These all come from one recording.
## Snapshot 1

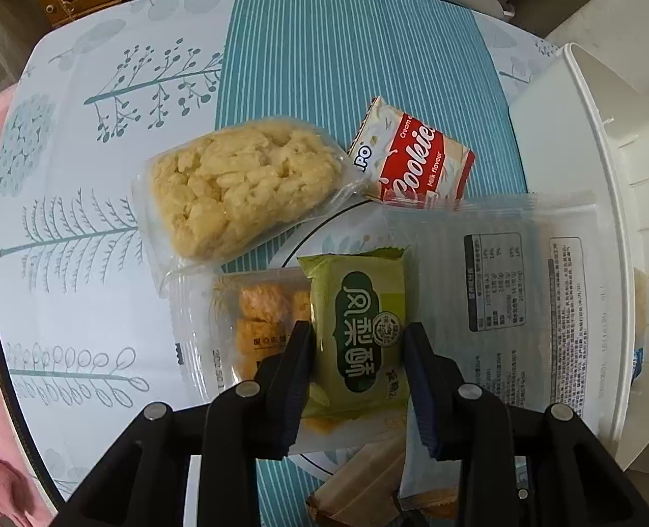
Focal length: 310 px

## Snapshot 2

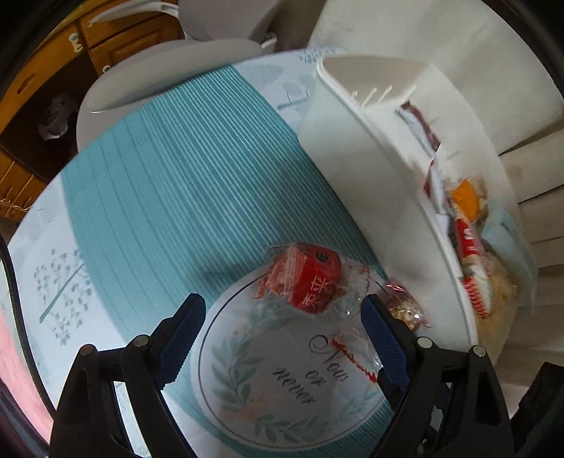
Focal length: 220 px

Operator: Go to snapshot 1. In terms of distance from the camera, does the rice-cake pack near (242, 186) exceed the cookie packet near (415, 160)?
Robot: No.
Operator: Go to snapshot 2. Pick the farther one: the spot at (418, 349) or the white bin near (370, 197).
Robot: The white bin near (370, 197).
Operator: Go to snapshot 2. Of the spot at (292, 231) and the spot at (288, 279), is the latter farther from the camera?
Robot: No.
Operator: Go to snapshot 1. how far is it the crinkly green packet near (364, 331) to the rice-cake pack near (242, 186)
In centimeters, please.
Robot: 8 centimetres.
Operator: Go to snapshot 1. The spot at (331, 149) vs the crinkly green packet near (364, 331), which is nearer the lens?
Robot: The crinkly green packet near (364, 331).
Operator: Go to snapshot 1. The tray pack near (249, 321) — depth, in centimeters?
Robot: 12 centimetres.
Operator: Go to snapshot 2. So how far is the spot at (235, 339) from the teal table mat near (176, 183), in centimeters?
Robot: 13 centimetres.
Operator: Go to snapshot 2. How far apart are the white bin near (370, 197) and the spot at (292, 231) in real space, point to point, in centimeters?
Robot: 7 centimetres.
